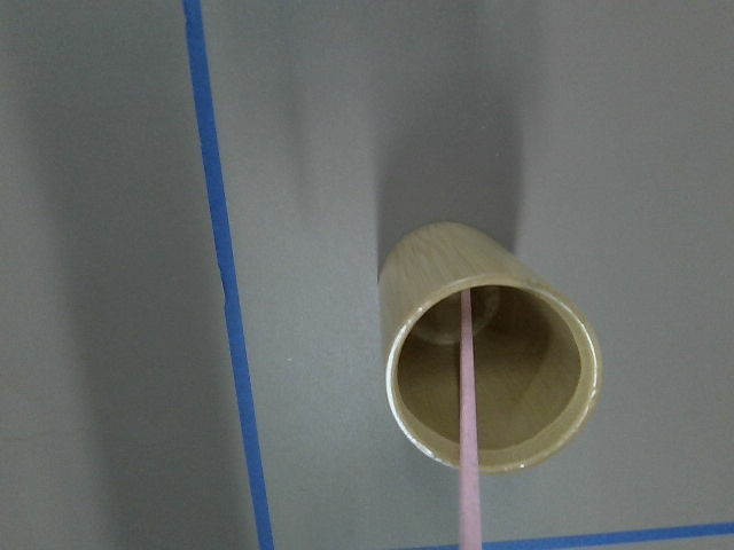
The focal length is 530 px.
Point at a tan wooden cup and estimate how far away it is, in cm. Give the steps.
Pixel: (518, 429)
Endpoints: (408, 437), (536, 276)
Span in the image = √((536 - 408)² + (437 - 276)²) = 206 px
Physical span ≈ 7.4 cm
Depth = focal length × physical span / span in the image = 530 × 7.4 / 206 = 19.0 cm
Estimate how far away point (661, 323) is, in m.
0.33
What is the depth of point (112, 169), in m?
0.30
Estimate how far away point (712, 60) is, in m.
0.29
